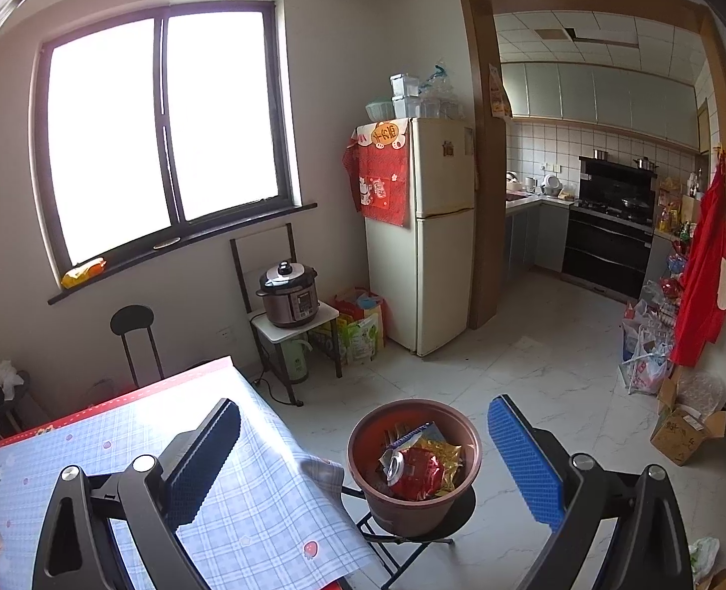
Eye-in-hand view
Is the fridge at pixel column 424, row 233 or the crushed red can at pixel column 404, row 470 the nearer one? the crushed red can
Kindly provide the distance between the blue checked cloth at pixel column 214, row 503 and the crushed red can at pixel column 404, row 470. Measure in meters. approx. 0.34 metres
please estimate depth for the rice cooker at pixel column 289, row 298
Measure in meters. approx. 1.37 metres
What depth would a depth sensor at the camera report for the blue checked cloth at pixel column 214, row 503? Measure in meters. approx. 0.39 metres
